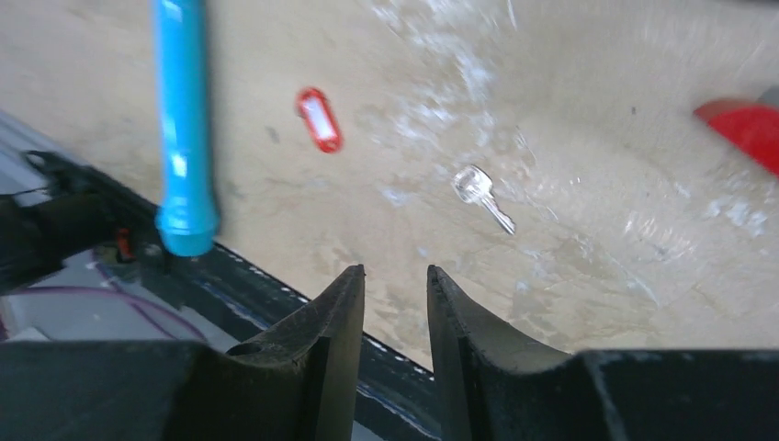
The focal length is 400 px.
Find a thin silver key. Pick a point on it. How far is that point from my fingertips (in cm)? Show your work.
Where the fingertips would meet: at (391, 296), depth ≈ 14.8 cm
Thin silver key: at (471, 183), depth ≈ 26.7 cm
Ahead = object depth − fingertip depth = 26.7 − 14.8 = 11.9 cm
Right of the fingertips ≈ 5.2 cm
Down from the fingertips ≈ -5.5 cm
Straight-line distance = √(ahead² + right² + down²) = √(11.9² + 5.2² + (-5.5)²) = 14.1 cm
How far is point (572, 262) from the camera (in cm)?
26.0
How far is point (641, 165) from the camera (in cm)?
22.1
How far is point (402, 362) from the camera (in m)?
0.358
